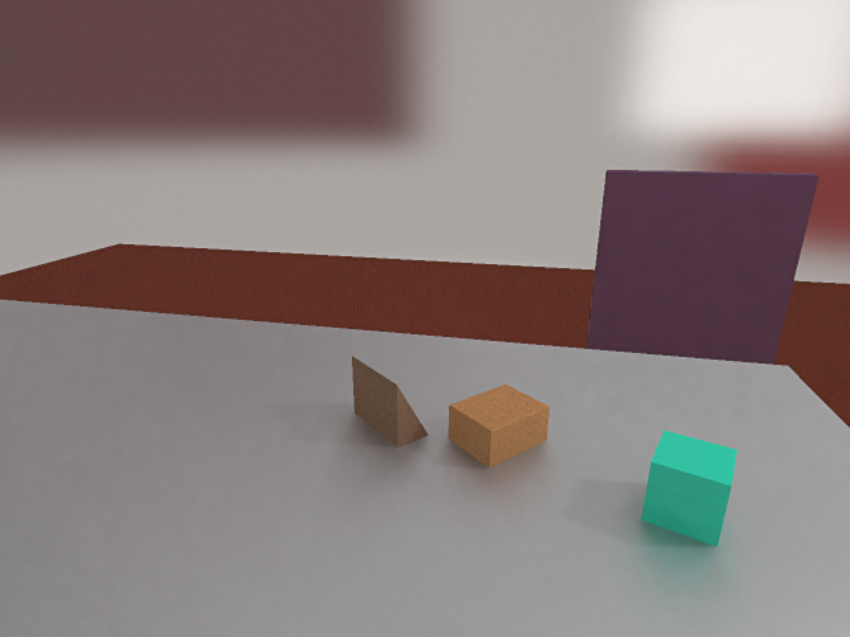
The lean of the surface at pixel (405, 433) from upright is 0°.
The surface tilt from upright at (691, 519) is 0°.
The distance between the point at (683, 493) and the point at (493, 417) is 0.153 m.
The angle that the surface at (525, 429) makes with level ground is 90°.
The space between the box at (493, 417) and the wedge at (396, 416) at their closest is 0.019 m.
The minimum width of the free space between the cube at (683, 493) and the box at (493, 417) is 0.096 m.
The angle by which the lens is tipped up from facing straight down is 70°.
